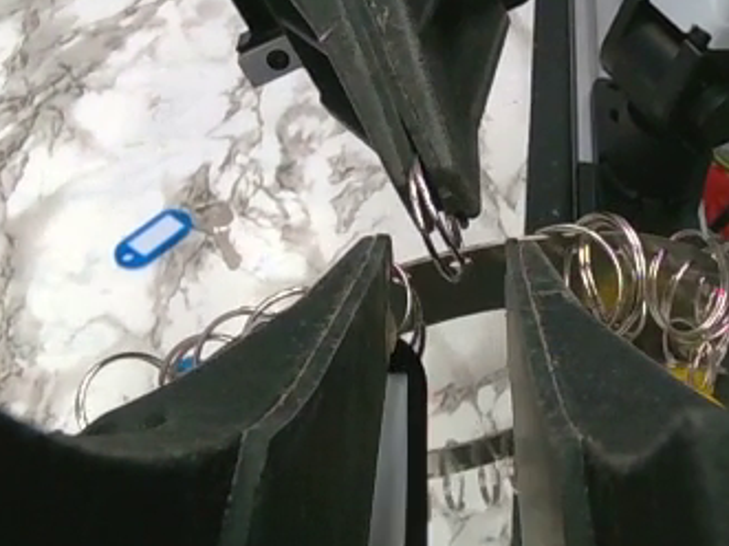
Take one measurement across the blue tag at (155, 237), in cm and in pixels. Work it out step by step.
True size ≈ 4.7 cm
Opposite edges: (120, 263), (188, 214)
Size in the image = sqrt((188 - 120)^2 + (263 - 214)^2) = 84 px
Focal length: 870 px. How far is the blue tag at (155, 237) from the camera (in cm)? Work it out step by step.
Depth = focal length * true size / size in the image = 870 * 4.7 / 84 = 48.7 cm
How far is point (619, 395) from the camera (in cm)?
8.1
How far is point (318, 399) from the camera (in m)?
0.087
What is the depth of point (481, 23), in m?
0.206
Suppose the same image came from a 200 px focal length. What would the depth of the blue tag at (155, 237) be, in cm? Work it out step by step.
Depth = focal length * true size / size in the image = 200 * 4.7 / 84 = 11.2 cm
